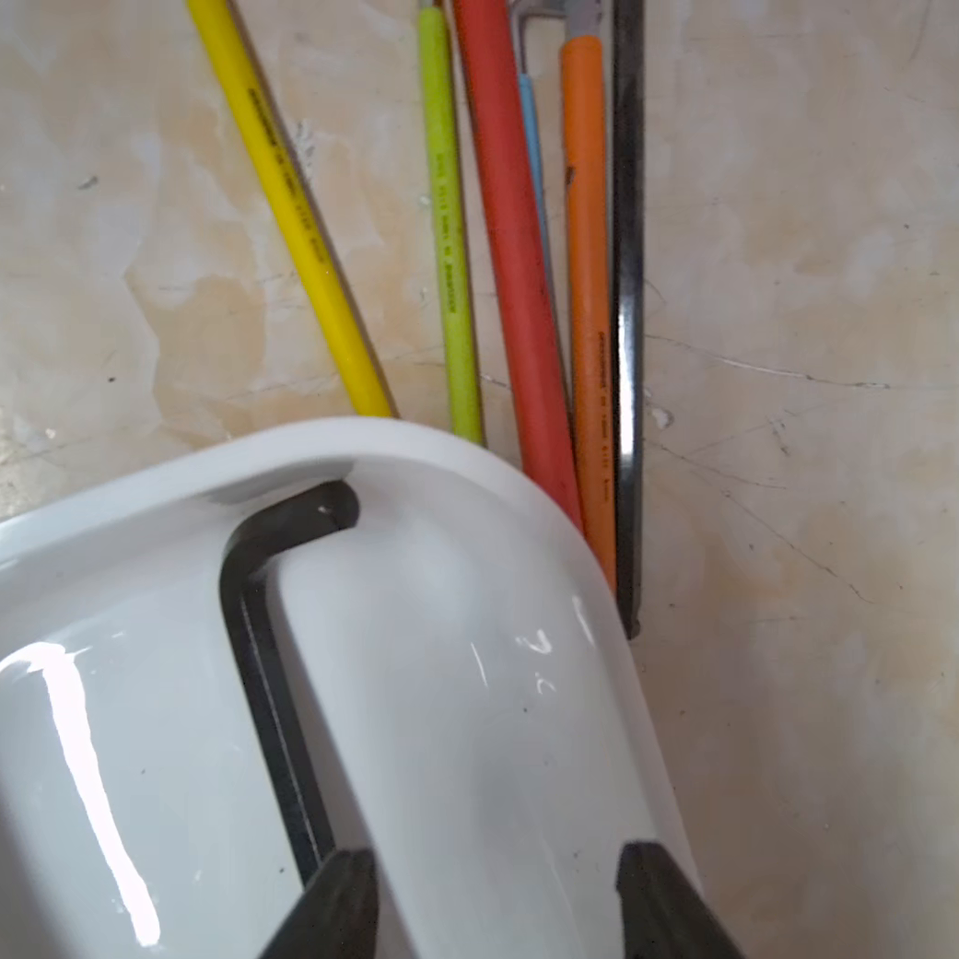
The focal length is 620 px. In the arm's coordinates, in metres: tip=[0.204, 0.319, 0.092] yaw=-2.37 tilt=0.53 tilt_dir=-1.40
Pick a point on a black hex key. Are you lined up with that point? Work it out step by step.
Black hex key: at (261, 630)
Where the gripper would land: (400, 735)
Error right in the image ≈ -0.036 m
Error up in the image ≈ 0.029 m
Image right, in the arm's axes = (cos(yaw), sin(yaw)) = (cos(-2.37), sin(-2.37)) = (-0.717, -0.697)
Image up, in the arm's axes = (-sin(yaw), cos(yaw)) = (0.697, -0.717)
Move = error right * image right + error up * image up = -0.036 * (-0.717, -0.697) + 0.029 * (0.697, -0.717) = (0.046, 0.004) m
Goal = tip + move = (0.204, 0.319) + (0.046, 0.004) = (0.250, 0.323) m
Length of the move = sqrt(0.046^2 + 0.004^2) = 0.046 m
Lined up (within 0.02 m)? 0.046 >= 0.02, so no
